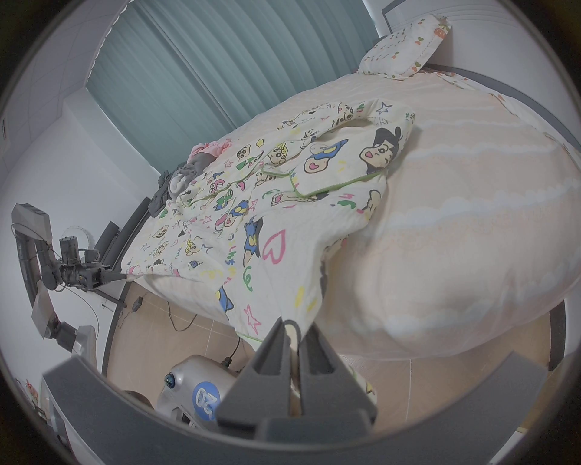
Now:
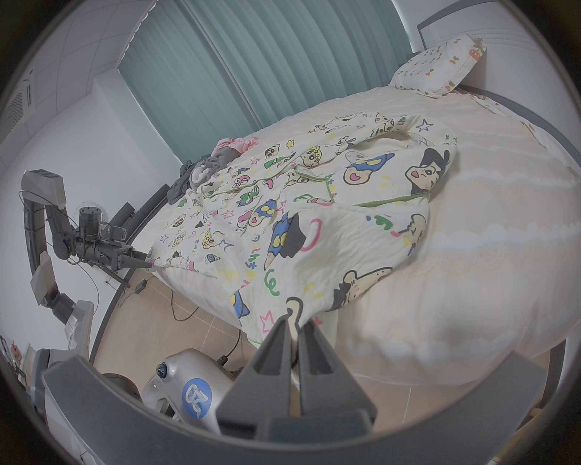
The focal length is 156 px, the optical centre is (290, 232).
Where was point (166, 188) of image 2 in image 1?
[147, 201]
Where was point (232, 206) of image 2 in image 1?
[210, 211]
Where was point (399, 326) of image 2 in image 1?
[361, 302]
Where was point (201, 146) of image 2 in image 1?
[176, 154]
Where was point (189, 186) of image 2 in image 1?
[168, 197]
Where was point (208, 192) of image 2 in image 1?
[187, 200]
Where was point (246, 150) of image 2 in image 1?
[220, 153]
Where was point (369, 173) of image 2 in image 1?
[326, 160]
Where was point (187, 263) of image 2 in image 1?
[172, 270]
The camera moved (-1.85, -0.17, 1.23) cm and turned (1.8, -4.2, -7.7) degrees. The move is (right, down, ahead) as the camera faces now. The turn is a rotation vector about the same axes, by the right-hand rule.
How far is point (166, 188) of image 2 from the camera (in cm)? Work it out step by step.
Match in image 1: (147, 201)
Lens distortion: too large to triangulate
Depth ≈ 200.7 cm
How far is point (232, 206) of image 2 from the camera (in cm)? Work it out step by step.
Match in image 1: (210, 211)
Lens distortion: too large to triangulate
Depth ≈ 25.9 cm
